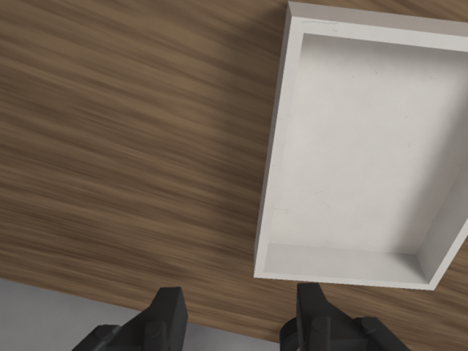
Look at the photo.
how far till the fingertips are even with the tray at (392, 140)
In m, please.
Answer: Approx. 0.14 m.
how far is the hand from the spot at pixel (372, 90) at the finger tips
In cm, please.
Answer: Approx. 17 cm.
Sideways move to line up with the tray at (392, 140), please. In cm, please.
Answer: Right by 10 cm.
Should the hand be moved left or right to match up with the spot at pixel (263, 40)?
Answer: Right.
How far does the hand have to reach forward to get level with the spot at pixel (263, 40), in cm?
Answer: Approx. 15 cm.
